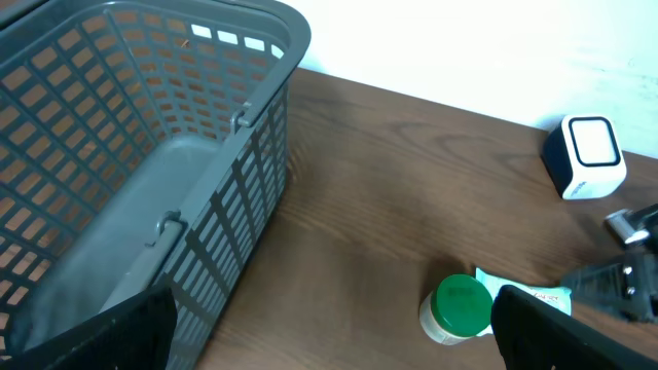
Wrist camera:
In the eye-in-hand camera, the up/down gap between the gripper's aim and the green-lidded jar is 216 mm down.
The approach-axis offset between the TCP and the green-lidded jar is 204 mm.
The side offset from the fingertips to the green-lidded jar works out to 140 mm right.
